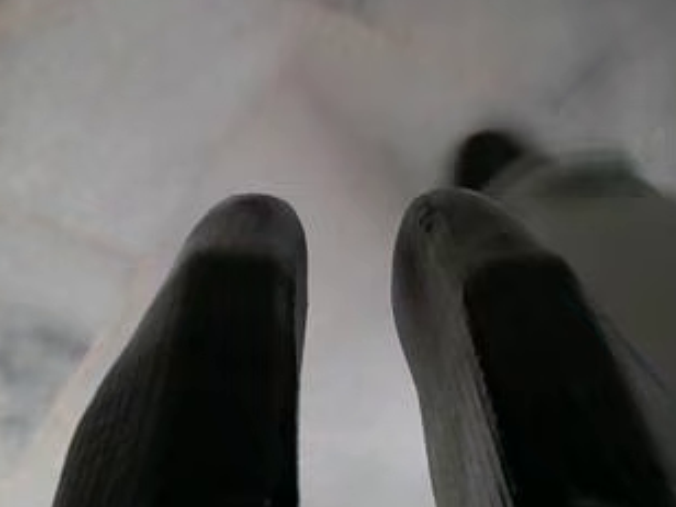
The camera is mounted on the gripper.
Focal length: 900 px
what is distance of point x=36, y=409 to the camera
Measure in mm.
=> 714 millimetres
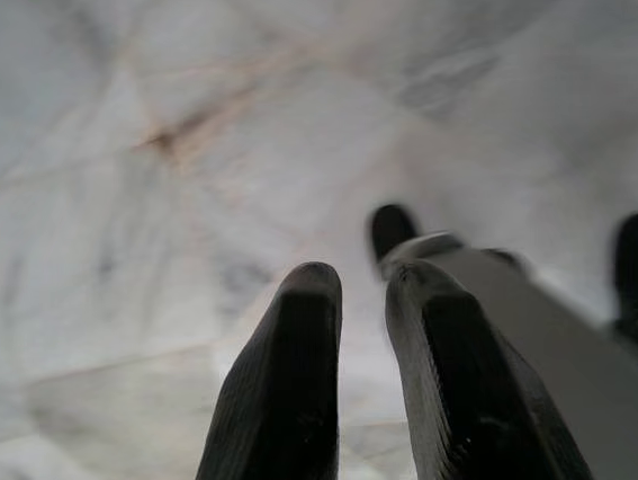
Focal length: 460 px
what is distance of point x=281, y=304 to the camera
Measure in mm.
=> 74 millimetres
